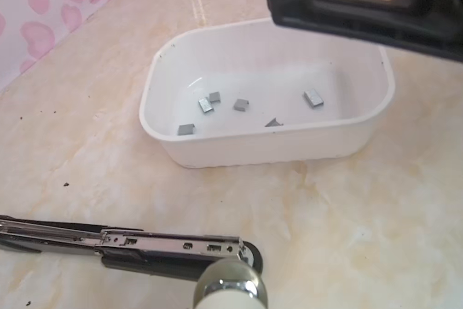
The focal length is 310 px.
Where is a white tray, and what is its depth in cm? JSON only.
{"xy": [253, 61], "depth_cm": 40.0}
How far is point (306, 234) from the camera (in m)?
0.279
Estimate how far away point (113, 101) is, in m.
0.440
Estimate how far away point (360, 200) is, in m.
0.287
